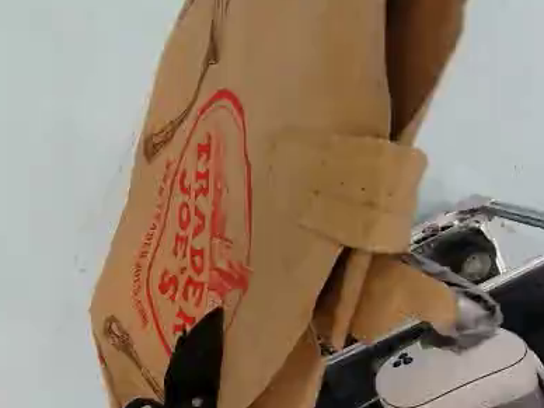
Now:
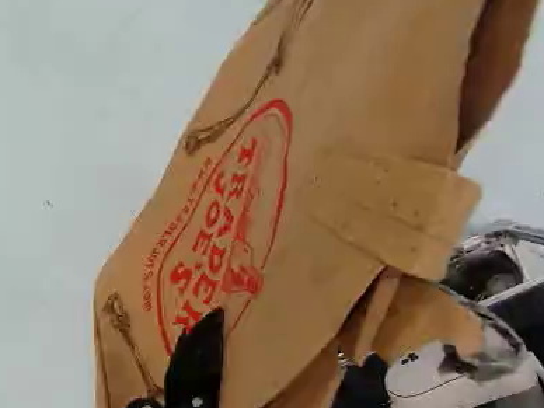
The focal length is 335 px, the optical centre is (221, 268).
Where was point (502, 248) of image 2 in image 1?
[478, 225]
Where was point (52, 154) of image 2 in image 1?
out of view
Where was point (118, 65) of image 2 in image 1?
[41, 9]
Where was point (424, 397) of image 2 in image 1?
out of view
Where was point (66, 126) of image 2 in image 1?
out of view
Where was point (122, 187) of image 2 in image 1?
[59, 163]
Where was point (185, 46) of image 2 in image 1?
out of view
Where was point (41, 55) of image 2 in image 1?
out of view
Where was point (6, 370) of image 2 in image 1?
out of view
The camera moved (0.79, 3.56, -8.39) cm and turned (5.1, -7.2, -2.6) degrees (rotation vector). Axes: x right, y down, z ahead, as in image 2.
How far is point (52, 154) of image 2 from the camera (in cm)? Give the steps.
In image 1: out of view, so can't triangulate
Estimated depth ≈ 85.3 cm
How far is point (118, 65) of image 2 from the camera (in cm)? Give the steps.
In image 1: (41, 9)
Lens distortion: small
Corrected for the turn = (41, 9) rotated by (-5.1, 7.2, 2.6) degrees = (111, 59)
Disparity in x = 111 − 118 = -7 px, too small to triangulate
Estimated depth ≈ 77.4 cm
